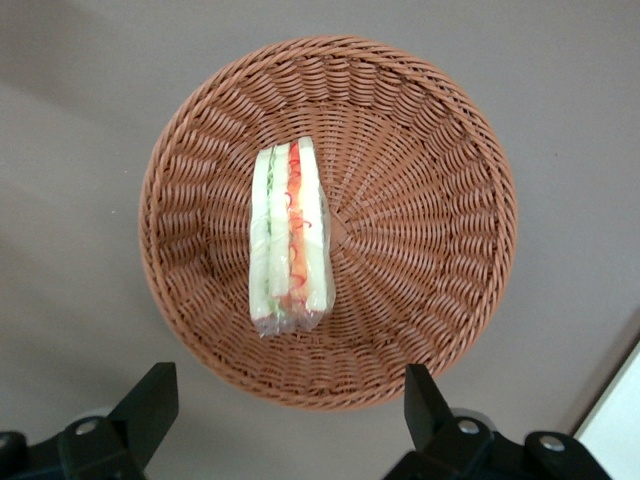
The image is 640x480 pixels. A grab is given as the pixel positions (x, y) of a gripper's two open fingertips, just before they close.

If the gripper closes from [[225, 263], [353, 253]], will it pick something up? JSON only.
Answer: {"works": true}

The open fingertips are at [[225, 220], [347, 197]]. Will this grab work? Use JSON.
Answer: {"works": true}

